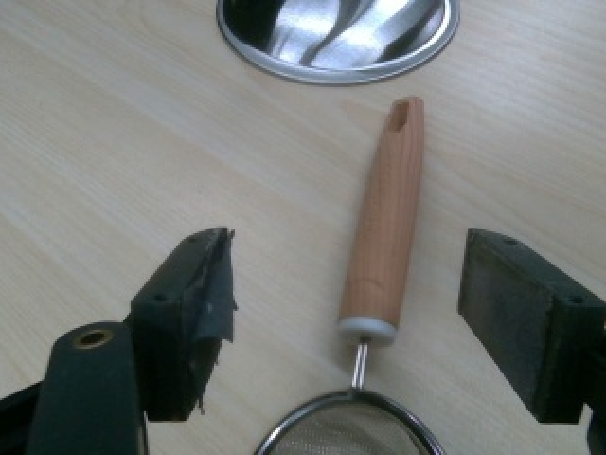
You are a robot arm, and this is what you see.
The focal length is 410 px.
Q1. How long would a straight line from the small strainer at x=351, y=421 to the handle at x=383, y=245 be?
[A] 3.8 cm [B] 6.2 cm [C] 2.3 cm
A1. B

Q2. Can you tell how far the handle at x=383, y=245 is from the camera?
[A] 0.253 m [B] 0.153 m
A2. B

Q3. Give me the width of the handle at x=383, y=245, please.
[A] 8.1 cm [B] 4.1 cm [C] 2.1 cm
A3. C

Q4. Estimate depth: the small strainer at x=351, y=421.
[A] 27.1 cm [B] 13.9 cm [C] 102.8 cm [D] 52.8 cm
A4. B

